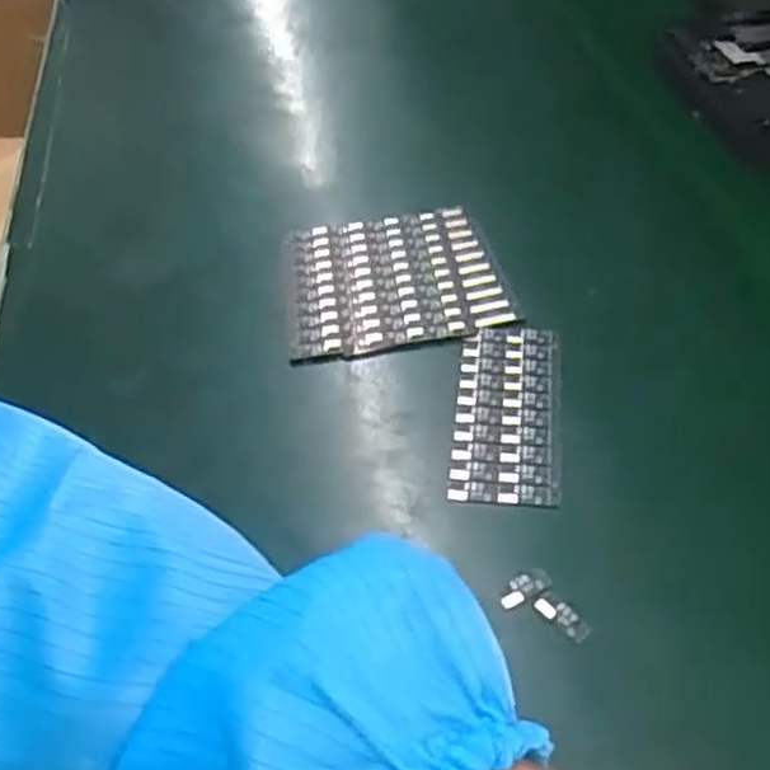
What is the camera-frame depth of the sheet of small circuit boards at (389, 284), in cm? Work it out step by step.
Edges: (288, 308), (503, 275)
True size parallel to the image plane ~ 11.1 cm
Size in pixels = sqrt((503 - 288)**2 + (308 - 275)**2) = 218 px
Focal length ~ 910 px
Distance from the camera = focal length * true size / size in pixels = 910 * 11.1 / 218 = 46.3 cm
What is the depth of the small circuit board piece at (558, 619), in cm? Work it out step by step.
Edges: (537, 598), (587, 637)
True size parallel to the image plane ~ 2.2 cm
Size in pixels = sqrt((587 - 537)**2 + (637 - 598)**2) = 63 px
Distance from the camera = focal length * true size / size in pixels = 910 * 2.2 / 63 = 31.8 cm
